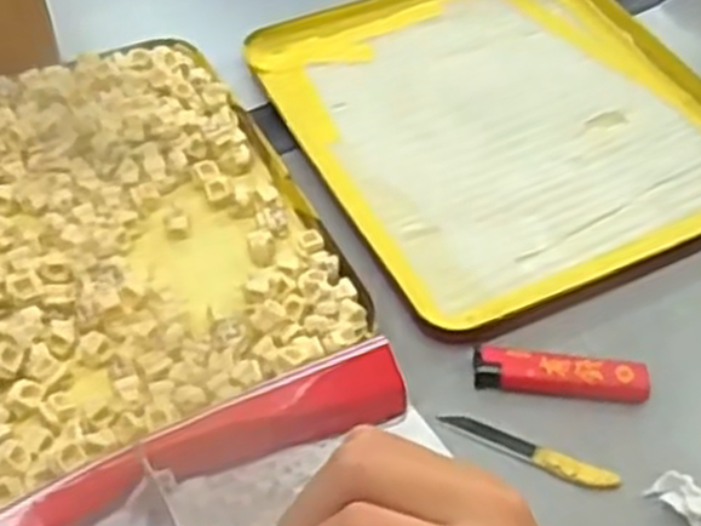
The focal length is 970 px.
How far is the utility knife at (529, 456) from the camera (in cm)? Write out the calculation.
Edge pixels: (437, 418), (617, 487)
True span across the view ≈ 8.5 cm
Span in pixels = √((617 − 437)² + (487 − 418)²) = 193 px
Distance = focal length × true span / span in pixels = 970 × 8.5 / 193 = 42.7 cm
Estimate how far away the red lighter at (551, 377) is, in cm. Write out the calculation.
Edge pixels: (473, 365), (650, 386)
True span across the view ≈ 8.3 cm
Span in pixels = √((650 − 473)² + (386 − 365)²) = 178 px
Distance = focal length × true span / span in pixels = 970 × 8.3 / 178 = 45.2 cm
